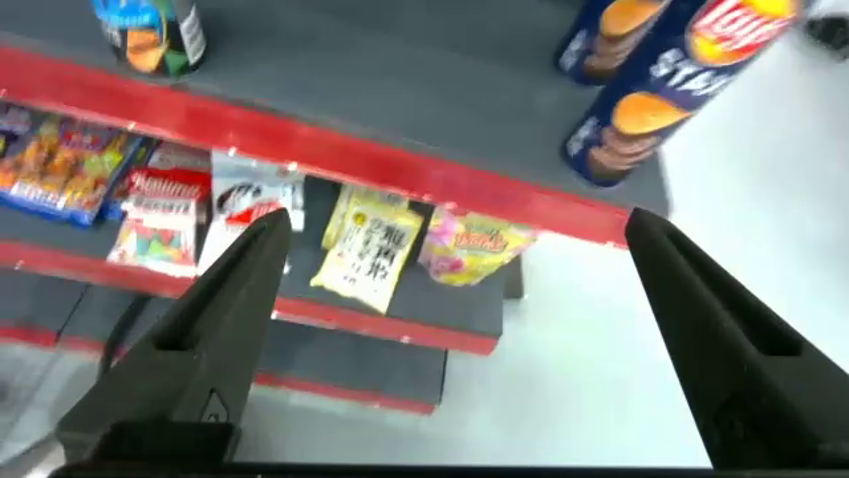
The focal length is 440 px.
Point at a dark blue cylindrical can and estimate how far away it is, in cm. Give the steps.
Pixel: (655, 100)
Opposite edges: (645, 39), (705, 103)
Apparent span = sqrt((705 - 645)**2 + (103 - 39)**2) = 88 px
Real span ~ 6.1 cm
Depth = focal length * real span / apparent span = 440 * 6.1 / 88 = 30.5 cm
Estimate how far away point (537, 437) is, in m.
1.210
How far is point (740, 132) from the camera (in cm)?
205.4
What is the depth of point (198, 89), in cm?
33.9
